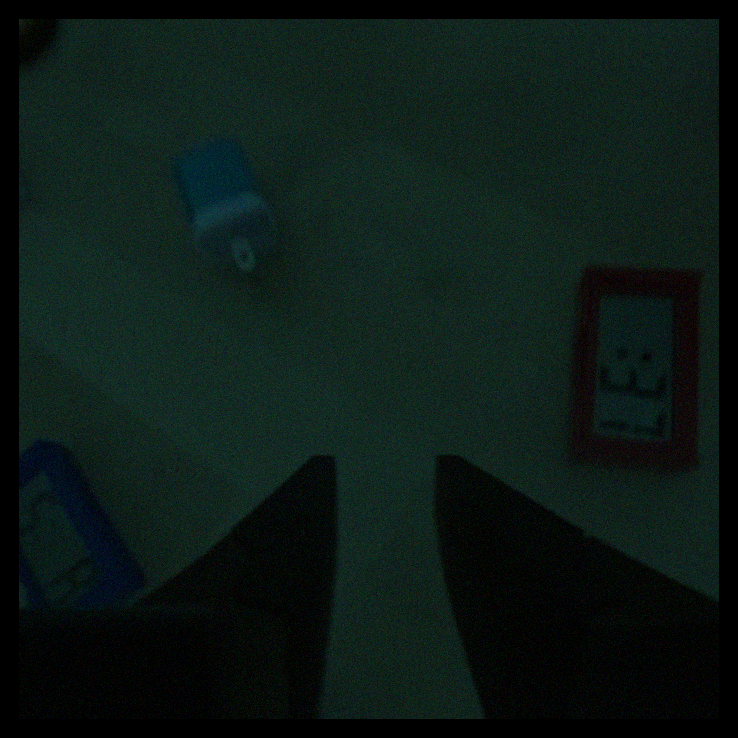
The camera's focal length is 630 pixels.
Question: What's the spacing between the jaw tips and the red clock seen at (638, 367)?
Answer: 123 mm

